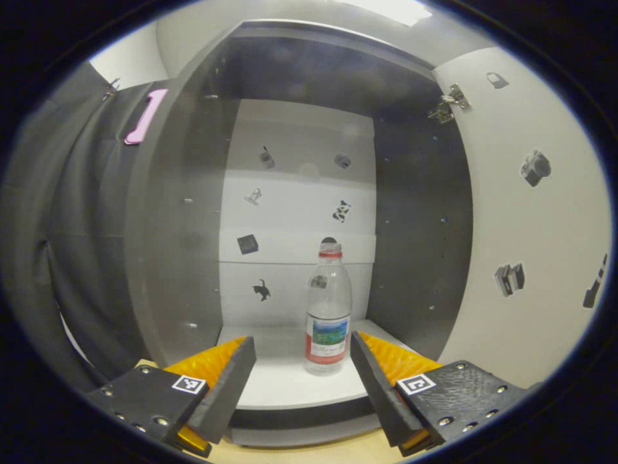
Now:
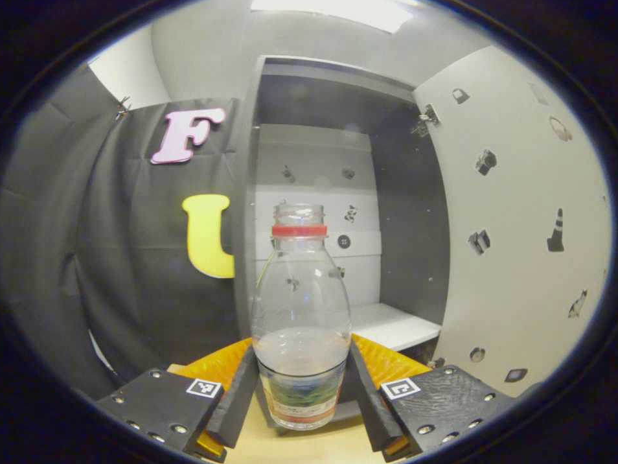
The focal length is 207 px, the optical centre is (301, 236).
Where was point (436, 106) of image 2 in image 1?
[465, 88]
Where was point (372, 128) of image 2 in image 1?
[377, 110]
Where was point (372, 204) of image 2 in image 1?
[370, 201]
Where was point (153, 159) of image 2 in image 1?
[127, 140]
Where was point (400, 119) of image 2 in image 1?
[414, 101]
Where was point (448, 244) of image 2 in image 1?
[465, 270]
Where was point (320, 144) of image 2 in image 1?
[312, 124]
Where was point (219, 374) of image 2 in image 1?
on the gripper
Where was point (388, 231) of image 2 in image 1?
[385, 237]
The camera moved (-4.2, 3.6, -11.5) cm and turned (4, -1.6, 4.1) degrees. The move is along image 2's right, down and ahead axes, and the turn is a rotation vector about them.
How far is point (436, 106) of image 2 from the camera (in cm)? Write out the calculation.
Same point in image 1: (465, 88)
Lens distortion: too large to triangulate
Depth ≈ 28.4 cm
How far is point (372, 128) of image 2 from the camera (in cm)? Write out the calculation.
Same point in image 1: (377, 110)
Lens distortion: too large to triangulate
Depth ≈ 56.3 cm
